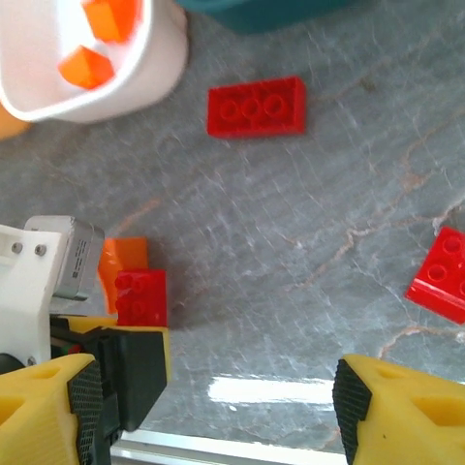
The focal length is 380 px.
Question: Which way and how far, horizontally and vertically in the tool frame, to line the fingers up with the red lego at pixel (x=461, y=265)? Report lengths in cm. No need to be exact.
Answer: Right: 13 centimetres; down: 3 centimetres

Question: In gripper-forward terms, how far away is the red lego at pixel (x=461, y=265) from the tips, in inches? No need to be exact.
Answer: 4 inches

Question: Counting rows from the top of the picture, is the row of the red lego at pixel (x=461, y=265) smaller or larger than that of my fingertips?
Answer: Smaller

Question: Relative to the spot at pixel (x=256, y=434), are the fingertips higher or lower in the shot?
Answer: Higher

